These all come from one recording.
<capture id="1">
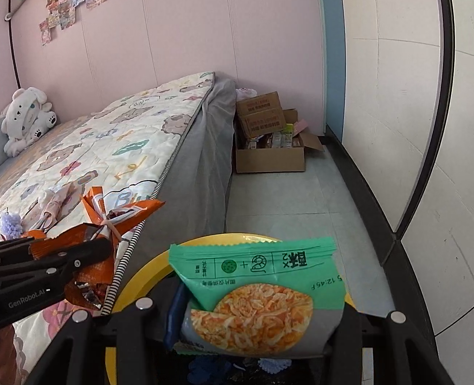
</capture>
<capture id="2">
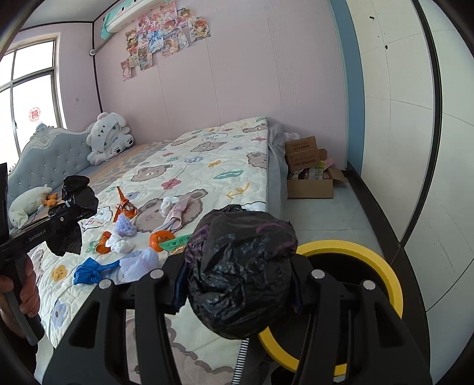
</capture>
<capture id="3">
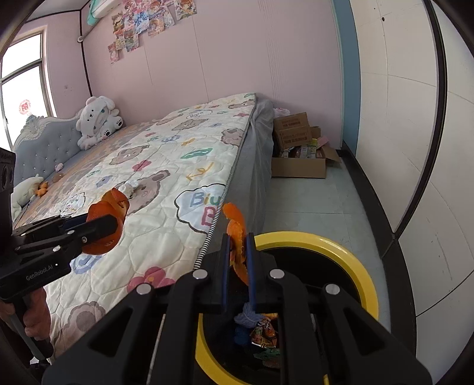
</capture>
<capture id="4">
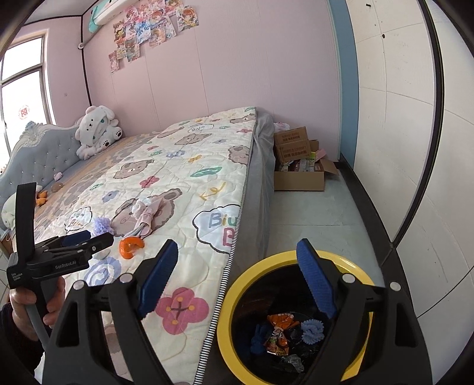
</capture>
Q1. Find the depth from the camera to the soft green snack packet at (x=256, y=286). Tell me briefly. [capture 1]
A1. Depth: 8.2cm.

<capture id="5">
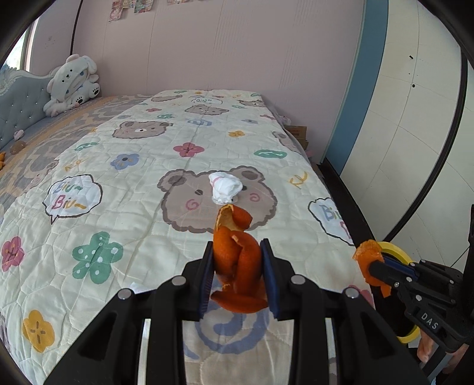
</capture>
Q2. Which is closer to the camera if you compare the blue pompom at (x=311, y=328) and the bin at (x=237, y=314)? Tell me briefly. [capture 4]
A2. I'd say the bin.

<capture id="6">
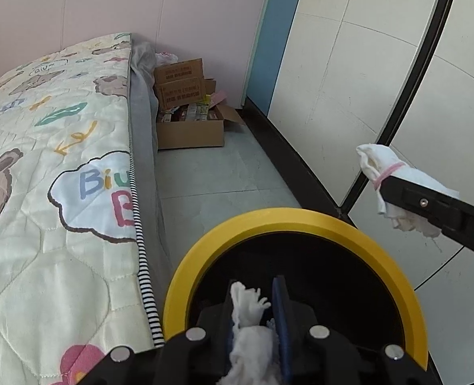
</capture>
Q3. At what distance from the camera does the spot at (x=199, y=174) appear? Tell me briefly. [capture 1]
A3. It's about 55.6cm away.

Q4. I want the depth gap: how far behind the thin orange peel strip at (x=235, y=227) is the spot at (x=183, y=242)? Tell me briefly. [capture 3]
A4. 17.1cm.

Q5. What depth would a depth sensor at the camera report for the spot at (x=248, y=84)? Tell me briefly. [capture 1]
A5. 145.7cm from the camera.

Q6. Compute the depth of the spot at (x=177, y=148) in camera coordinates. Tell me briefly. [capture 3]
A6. Around 67.6cm.

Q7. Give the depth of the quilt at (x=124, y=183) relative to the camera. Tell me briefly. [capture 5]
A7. The depth is 32.8cm.

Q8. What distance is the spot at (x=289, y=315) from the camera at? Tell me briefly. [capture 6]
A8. It's 8.3cm away.

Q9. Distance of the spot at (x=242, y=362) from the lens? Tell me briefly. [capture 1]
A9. 32.9cm, roughly.

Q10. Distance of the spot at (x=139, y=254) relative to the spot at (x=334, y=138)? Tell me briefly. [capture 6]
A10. Somewhere around 84.2cm.

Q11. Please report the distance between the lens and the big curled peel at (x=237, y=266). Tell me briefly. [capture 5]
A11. 10.1cm, roughly.

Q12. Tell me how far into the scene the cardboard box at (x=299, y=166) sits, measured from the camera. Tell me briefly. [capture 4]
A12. Estimated at 147.0cm.

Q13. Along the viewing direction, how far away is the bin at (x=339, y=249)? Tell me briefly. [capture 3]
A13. Depth: 25.4cm.

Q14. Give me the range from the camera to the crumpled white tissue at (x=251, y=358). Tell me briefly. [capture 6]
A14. The depth is 7.1cm.

